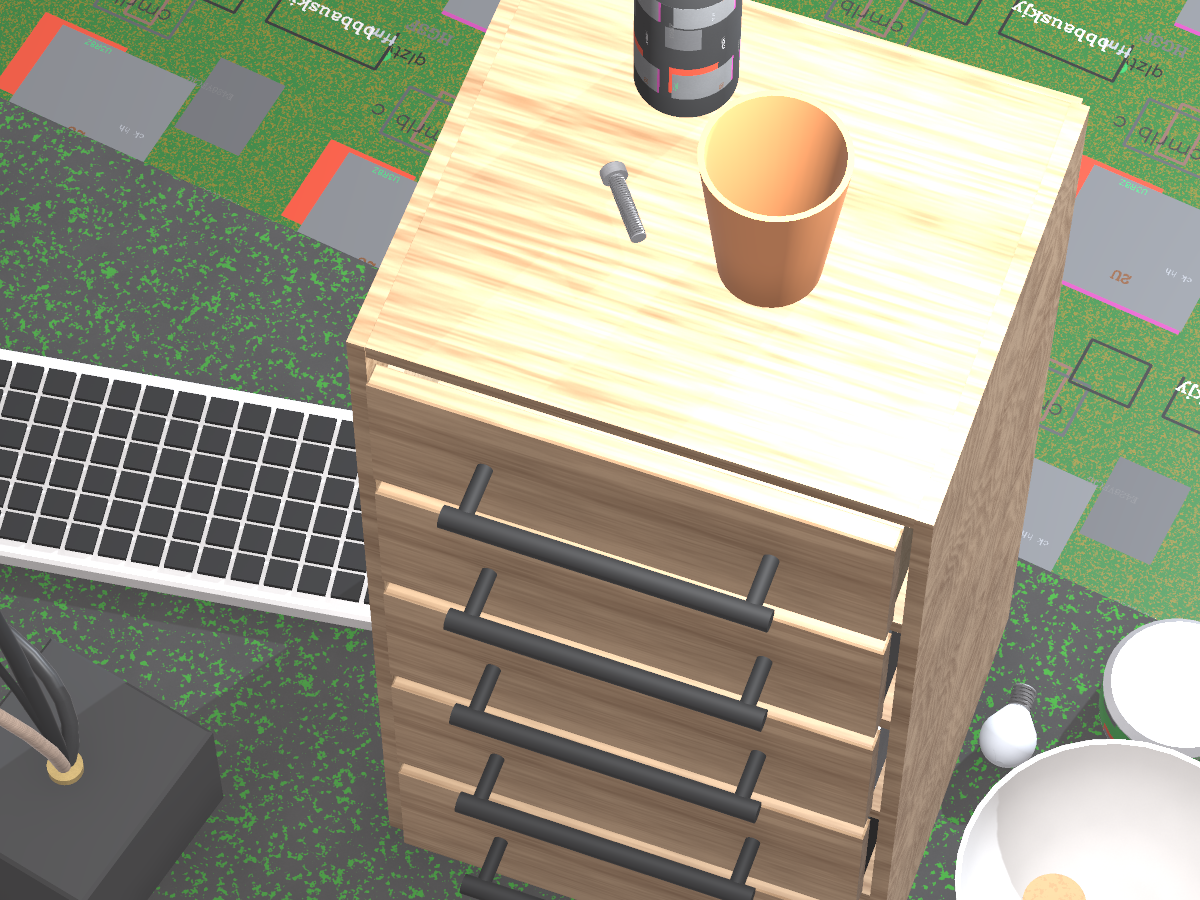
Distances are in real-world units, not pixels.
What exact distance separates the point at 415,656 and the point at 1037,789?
0.383 m

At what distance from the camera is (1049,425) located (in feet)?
11.749

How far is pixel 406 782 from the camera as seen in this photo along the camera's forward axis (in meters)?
2.507

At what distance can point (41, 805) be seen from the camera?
2505 mm

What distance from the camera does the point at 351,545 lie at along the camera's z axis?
2.659 metres

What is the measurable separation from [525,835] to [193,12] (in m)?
1.400

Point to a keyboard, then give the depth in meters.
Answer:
[181, 489], 2.680 meters

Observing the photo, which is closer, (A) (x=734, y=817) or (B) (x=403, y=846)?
(A) (x=734, y=817)

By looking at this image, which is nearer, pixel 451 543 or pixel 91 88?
pixel 451 543

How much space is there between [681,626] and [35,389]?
599 mm

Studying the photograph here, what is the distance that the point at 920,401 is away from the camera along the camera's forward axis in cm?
213.4

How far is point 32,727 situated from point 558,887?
0.961 feet

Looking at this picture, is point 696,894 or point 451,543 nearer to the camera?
point 451,543

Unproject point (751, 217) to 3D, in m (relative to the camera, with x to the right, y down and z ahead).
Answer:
(0.066, -0.101, 2.077)

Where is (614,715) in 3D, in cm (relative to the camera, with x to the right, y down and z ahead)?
(0.7, 13.1, 235.0)

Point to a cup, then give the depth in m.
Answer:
(773, 192), 2.162 m

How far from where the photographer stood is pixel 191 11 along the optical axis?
3768mm

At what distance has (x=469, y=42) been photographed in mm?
3753

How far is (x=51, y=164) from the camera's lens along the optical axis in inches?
110.41
